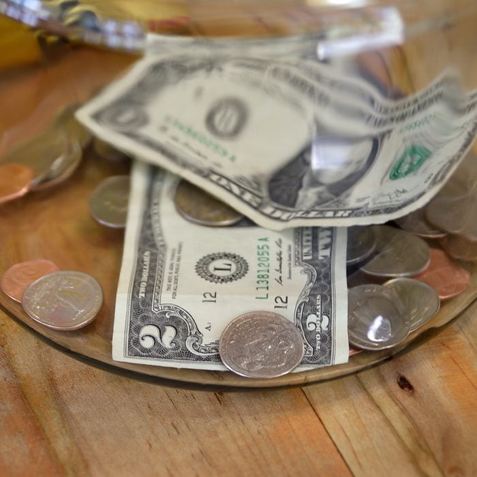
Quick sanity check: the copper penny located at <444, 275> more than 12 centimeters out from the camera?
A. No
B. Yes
B
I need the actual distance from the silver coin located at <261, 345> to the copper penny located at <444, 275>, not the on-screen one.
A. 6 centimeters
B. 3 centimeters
A
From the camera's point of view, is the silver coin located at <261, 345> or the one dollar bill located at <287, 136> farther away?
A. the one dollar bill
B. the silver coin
A
